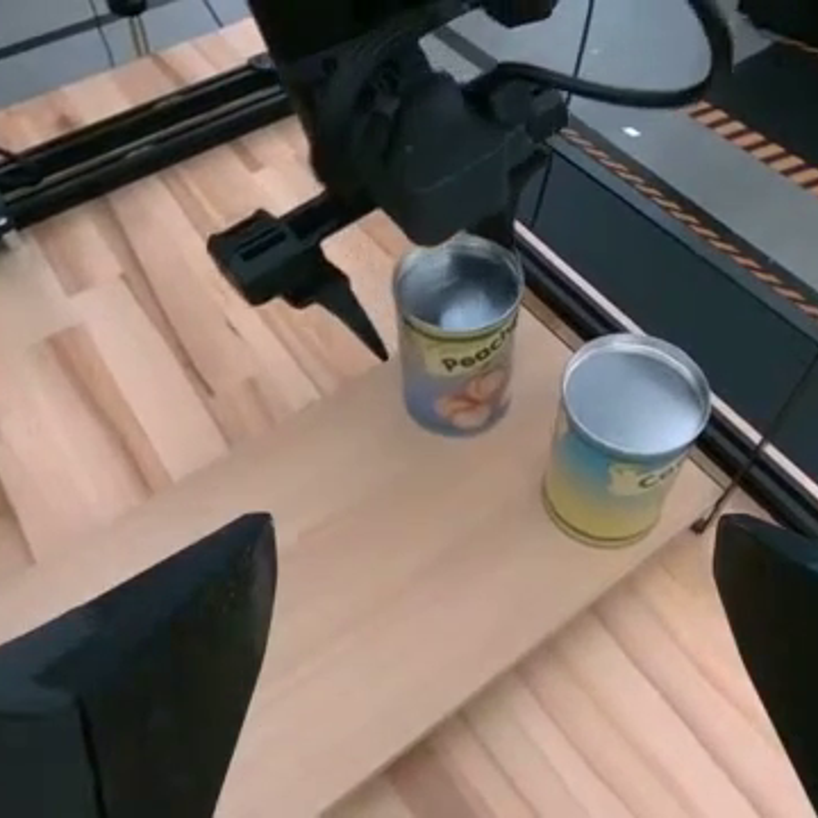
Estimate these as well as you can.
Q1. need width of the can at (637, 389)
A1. approximately 5.9 centimetres

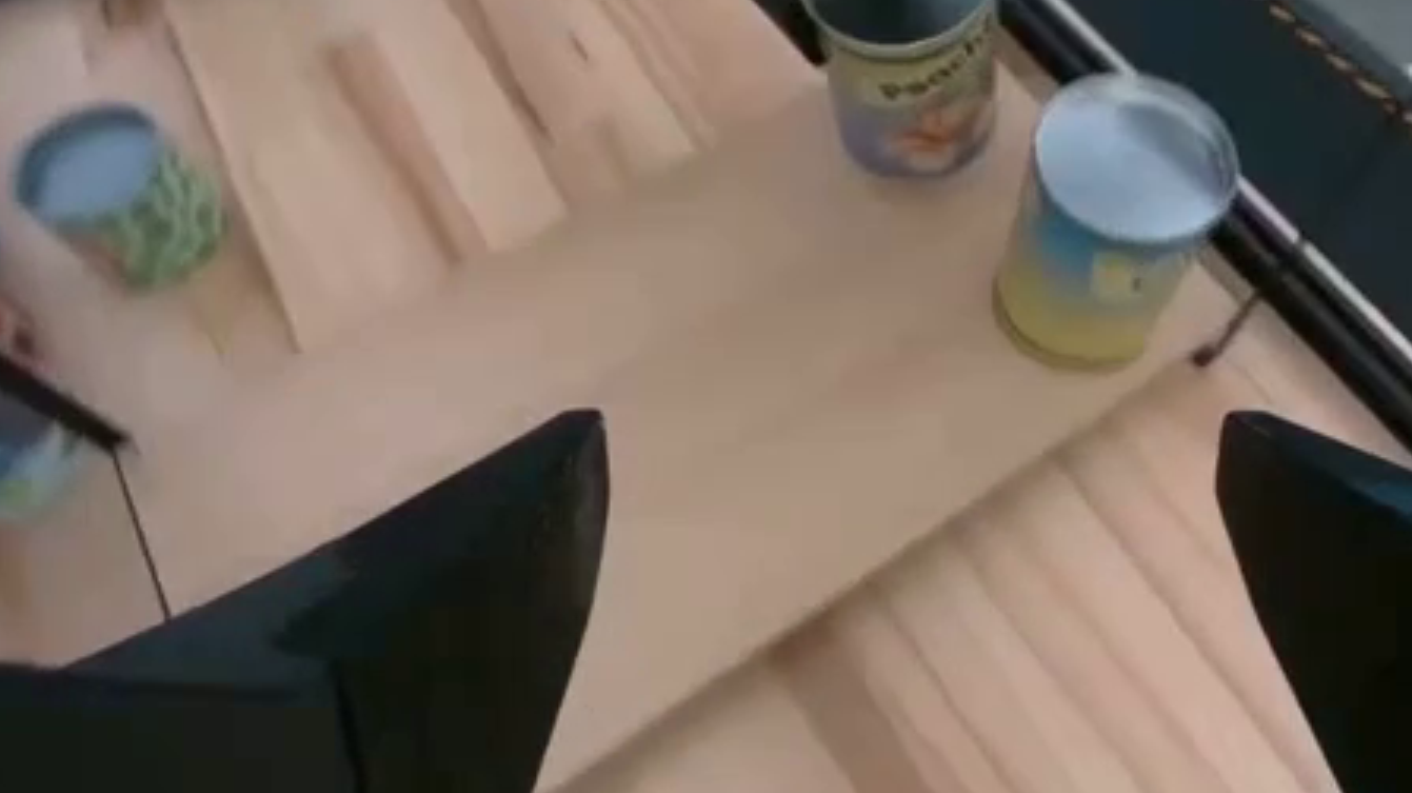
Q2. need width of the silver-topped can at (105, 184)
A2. approximately 5.8 centimetres

